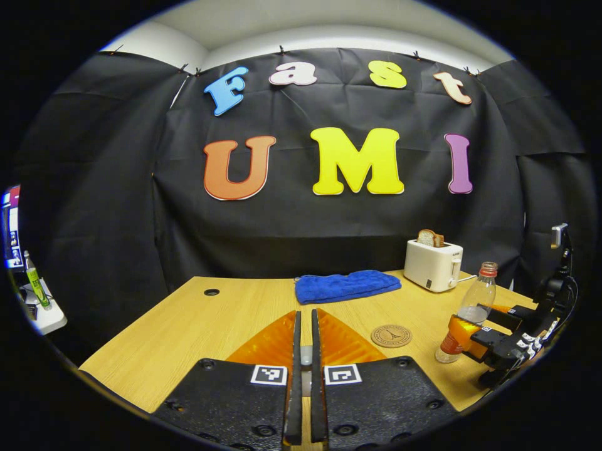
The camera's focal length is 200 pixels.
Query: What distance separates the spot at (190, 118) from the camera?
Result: approximately 711 millimeters
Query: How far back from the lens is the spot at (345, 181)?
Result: approximately 677 millimeters
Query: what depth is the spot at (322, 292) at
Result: approximately 531 millimeters
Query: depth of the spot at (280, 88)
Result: approximately 702 millimeters
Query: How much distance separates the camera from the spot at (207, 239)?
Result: approximately 704 millimeters
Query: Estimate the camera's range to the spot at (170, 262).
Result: approximately 707 millimeters
